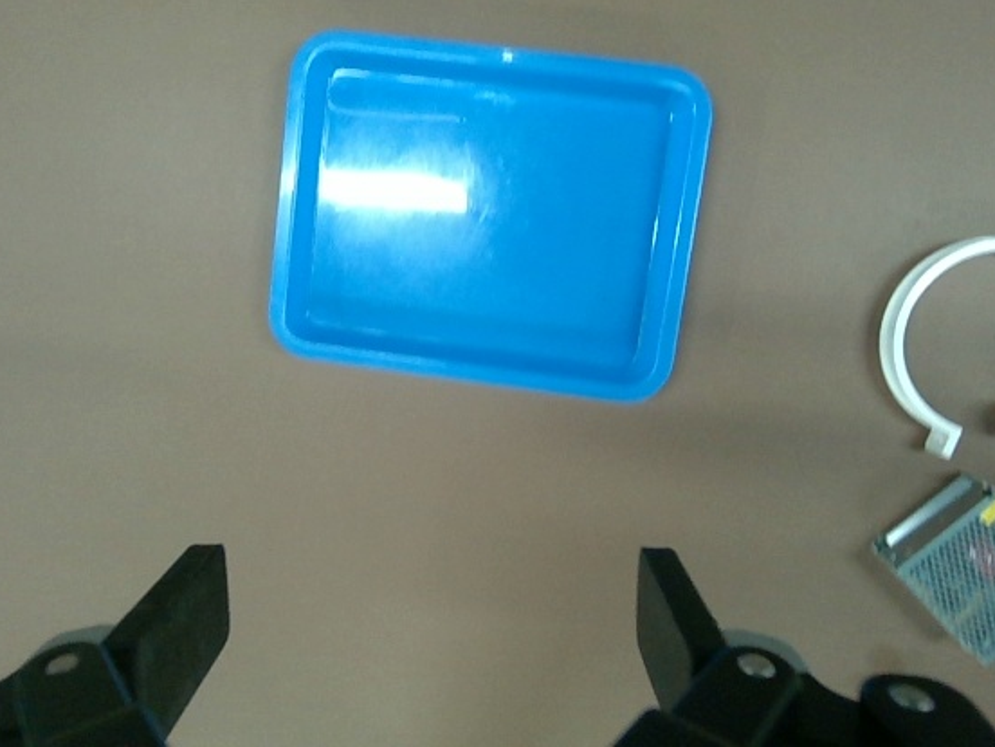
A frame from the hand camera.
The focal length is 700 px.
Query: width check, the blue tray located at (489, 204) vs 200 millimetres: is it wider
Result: Yep
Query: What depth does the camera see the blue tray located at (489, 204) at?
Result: 585 millimetres
